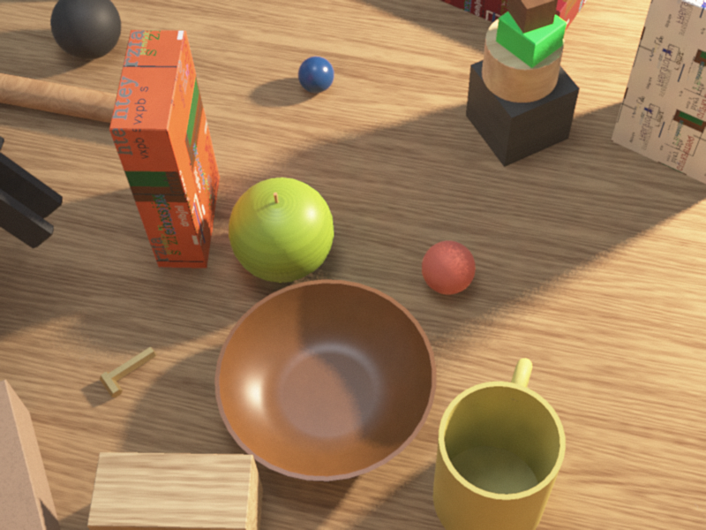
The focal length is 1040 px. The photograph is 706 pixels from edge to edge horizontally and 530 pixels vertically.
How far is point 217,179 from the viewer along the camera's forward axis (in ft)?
2.749

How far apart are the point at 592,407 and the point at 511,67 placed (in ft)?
0.834

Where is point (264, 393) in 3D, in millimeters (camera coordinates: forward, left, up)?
(738, 63, -91)

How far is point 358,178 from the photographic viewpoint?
84.3 centimetres

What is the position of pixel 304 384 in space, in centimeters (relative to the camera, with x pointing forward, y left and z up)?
(74.3, 3.4, -8.5)

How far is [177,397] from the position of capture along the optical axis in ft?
2.445

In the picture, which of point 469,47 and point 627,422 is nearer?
point 627,422

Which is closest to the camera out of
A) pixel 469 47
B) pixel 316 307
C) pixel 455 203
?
pixel 316 307

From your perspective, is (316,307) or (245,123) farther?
(245,123)

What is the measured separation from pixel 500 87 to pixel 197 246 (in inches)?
10.20

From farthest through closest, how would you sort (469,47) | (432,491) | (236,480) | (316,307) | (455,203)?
(469,47)
(455,203)
(316,307)
(432,491)
(236,480)

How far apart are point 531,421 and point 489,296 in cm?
14.7

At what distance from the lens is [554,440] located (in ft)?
2.069

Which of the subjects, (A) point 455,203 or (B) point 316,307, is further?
(A) point 455,203

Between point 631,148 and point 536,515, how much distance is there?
340 mm

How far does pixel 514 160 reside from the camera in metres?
0.844

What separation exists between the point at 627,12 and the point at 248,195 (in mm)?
405

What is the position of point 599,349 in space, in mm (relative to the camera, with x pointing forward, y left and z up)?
(755, -179, -61)

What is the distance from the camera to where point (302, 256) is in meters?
0.746

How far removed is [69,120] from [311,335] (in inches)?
11.82

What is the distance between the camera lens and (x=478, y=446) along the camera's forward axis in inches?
28.11

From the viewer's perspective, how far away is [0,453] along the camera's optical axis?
66.8cm

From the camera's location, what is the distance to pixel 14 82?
87.6cm
